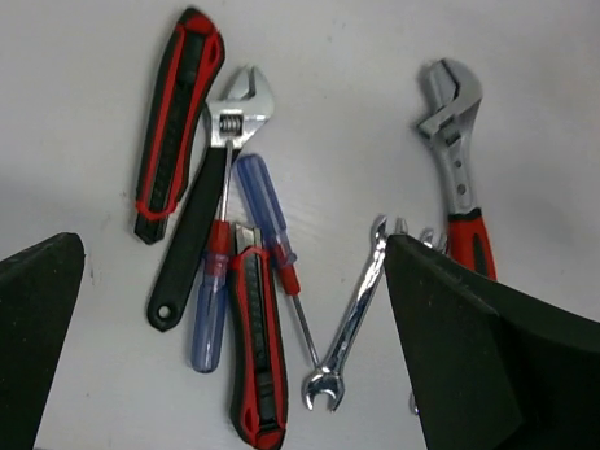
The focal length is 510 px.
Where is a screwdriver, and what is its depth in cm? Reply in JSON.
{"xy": [253, 174], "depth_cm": 34.5}
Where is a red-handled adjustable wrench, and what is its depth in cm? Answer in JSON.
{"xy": [451, 87], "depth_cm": 39.5}
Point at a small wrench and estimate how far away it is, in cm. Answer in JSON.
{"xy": [328, 381], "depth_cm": 37.0}
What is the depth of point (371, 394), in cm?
38.4
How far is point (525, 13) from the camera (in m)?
0.434
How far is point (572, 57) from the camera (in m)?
0.449
